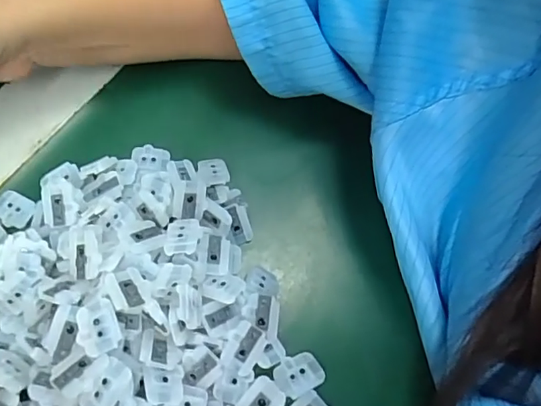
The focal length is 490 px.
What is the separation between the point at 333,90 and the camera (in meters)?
0.27

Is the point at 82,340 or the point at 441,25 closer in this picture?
the point at 82,340

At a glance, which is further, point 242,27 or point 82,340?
point 242,27

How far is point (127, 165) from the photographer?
0.868 ft

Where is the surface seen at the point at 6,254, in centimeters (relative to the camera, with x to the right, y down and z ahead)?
(-12.7, 2.5, 22.5)

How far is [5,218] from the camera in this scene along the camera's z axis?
0.803 ft

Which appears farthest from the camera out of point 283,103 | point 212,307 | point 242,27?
point 283,103

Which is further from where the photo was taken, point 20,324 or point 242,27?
point 242,27

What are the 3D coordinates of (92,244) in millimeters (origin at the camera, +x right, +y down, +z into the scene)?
(-80, 18, 215)

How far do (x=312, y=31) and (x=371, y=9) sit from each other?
3.2cm

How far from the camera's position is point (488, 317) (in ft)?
0.64

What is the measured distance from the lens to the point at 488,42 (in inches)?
9.09

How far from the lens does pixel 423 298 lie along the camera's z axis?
245 millimetres

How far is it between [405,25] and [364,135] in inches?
3.17

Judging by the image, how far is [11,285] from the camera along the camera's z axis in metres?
0.21

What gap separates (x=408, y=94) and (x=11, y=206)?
0.21 m

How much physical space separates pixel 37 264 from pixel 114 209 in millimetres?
44

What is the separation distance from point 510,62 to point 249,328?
0.17 meters

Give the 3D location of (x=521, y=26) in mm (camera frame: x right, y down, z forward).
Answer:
(108, -78, 224)

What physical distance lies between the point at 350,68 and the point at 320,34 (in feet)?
0.08

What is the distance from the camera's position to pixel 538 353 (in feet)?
0.62

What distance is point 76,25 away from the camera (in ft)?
0.78

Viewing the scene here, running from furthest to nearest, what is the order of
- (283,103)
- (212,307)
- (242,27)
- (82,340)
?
(283,103)
(242,27)
(212,307)
(82,340)
